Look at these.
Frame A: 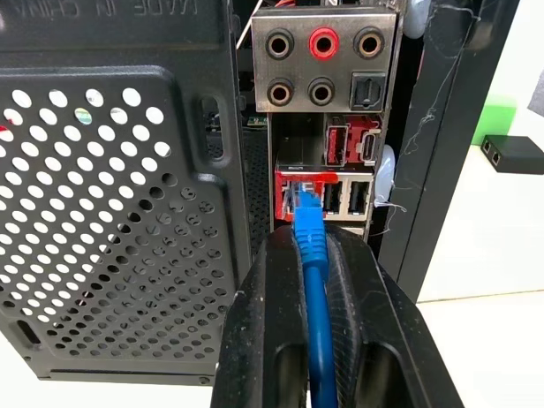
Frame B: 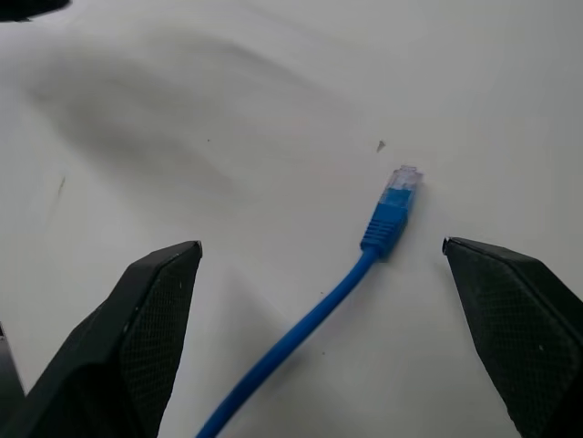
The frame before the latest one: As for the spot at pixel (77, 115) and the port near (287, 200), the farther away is the port near (287, 200).
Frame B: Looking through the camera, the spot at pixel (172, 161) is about 175 mm away.
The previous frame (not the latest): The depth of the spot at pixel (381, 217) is 123 mm.
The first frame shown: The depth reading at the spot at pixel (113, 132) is 106 mm.
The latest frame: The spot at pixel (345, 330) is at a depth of 110 mm.
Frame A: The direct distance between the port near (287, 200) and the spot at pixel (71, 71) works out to 76 mm.
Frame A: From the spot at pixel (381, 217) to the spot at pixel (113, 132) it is 92 mm.
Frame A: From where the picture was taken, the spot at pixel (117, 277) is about 143 mm away.
